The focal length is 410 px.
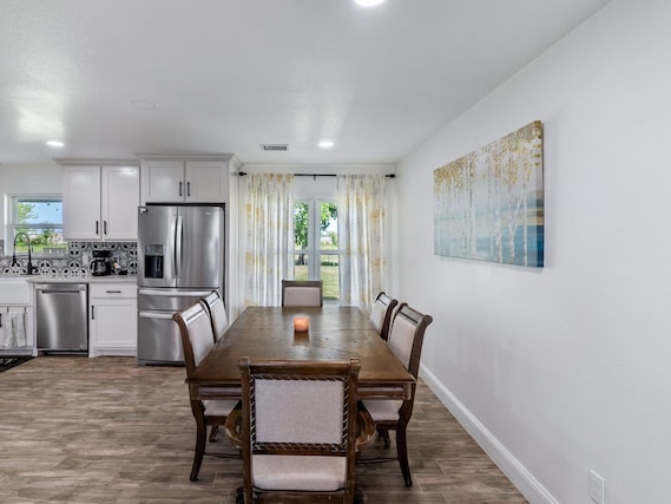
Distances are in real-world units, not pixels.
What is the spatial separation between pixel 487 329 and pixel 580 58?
1.66 metres

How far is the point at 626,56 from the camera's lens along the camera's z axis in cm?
162

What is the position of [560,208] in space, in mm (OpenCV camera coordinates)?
(1085, -211, 2003)

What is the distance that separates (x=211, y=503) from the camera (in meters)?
2.18

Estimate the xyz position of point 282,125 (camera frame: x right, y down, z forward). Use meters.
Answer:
(-0.45, -1.06, 3.42)

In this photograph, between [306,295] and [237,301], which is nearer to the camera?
[306,295]

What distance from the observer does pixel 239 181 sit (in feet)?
16.8

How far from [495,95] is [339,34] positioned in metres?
1.27

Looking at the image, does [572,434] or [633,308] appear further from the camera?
[572,434]

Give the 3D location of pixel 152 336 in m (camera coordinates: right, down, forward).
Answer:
(-2.03, 0.94, 4.48)

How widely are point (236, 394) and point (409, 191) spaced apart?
130 inches

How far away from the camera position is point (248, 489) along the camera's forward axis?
5.31ft

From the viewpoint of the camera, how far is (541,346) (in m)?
2.17

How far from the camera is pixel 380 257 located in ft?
17.1

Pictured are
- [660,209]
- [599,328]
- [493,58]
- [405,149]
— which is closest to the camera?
[660,209]

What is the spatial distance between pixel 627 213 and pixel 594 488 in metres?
1.18

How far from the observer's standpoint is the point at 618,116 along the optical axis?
65.6 inches

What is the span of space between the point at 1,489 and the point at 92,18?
2538 mm

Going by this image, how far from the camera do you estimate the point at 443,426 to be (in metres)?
3.12

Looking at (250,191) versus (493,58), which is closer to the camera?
(493,58)

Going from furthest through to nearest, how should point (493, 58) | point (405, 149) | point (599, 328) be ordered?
point (405, 149)
point (493, 58)
point (599, 328)

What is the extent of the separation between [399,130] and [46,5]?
265 centimetres

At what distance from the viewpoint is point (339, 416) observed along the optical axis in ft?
5.10
